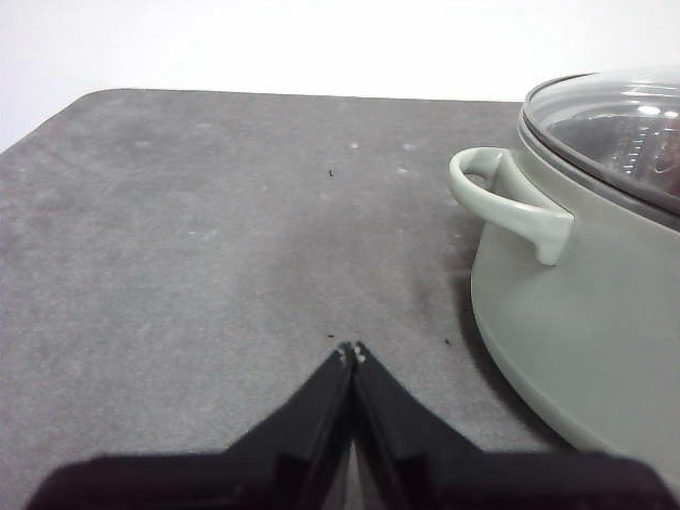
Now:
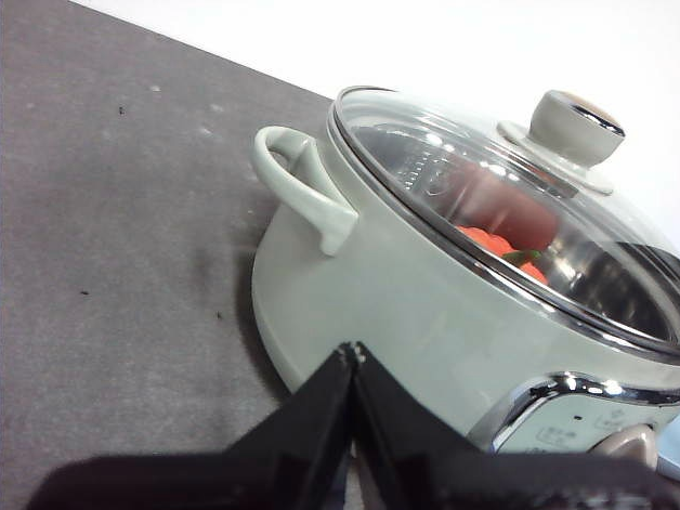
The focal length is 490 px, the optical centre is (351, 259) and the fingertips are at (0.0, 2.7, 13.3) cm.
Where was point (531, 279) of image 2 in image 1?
out of view
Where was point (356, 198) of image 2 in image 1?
[568, 200]
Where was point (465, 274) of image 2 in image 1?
out of view
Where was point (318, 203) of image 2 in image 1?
[526, 214]
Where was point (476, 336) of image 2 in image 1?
out of view
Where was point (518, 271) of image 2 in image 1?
out of view
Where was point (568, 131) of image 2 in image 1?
out of view
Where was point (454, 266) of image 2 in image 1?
out of view
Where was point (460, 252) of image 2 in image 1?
out of view
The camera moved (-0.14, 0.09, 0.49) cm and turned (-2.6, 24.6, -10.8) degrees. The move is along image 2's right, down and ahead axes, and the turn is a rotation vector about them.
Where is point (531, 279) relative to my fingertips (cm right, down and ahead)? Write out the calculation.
Match in image 1: out of view, so can't triangulate
Estimated depth ≈ 18.3 cm
Right of the camera = (x − centre x) × depth ÷ focal length = (531 − 351) × 18.3 ÷ 490 = 6.7 cm
Down from the camera = (y − centre y) × depth ÷ focal length = (279 − 259) × 18.3 ÷ 490 = 0.7 cm
From the fingertips = (right, down, depth) − fingertips = (6.7, 0.7, 18.3) − (0.0, 2.7, 13.3) = (6.7, -2.0, 5.0) cm
Between the fingers? no
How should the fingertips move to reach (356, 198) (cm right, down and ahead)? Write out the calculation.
Match in image 1: (568, 200)
Lens distortion: small
With the camera's turn undone = (568, 200) rotated by (2.6, -24.6, 10.8) degrees = (355, 203)
Disparity in y = 203 − 198 = 5 px, too small to triangulate
Estimated depth ≈ 21.2 cm
Right of the camera = (x − centre x) × depth ÷ focal length = (356 − 351) × 21.2 ÷ 490 = 0.2 cm
Down from the camera = (y − centre y) × depth ÷ focal length = (198 − 259) × 21.2 ÷ 490 = -2.6 cm
From the fingertips = (right, down, depth) − fingertips = (0.2, -2.6, 21.2) − (0.0, 2.7, 13.3) = (0.2, -5.3, 7.9) cm
Between the fingers? no
